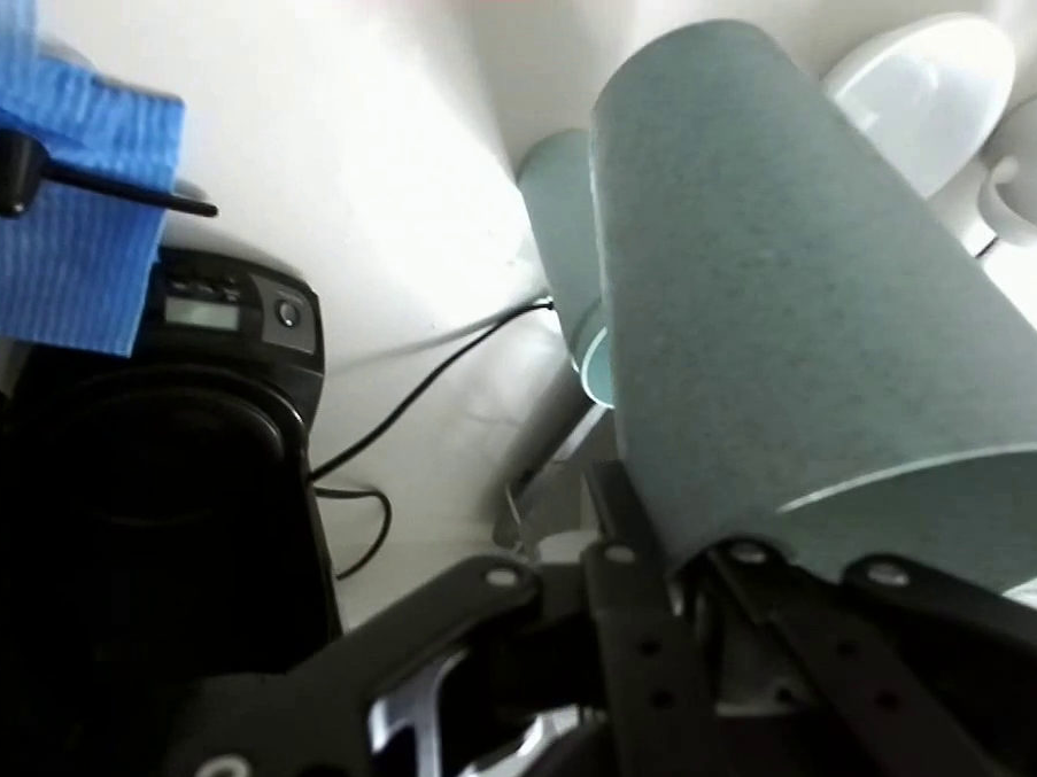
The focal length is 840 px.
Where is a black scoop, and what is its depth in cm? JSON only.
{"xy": [5, 173], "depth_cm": 35.1}
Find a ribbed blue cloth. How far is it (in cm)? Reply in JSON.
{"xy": [31, 271], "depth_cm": 39.6}
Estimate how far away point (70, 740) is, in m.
0.35
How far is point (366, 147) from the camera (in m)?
0.43
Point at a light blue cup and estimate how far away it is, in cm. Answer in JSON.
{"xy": [812, 287], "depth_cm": 13.6}
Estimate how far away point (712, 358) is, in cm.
13.9
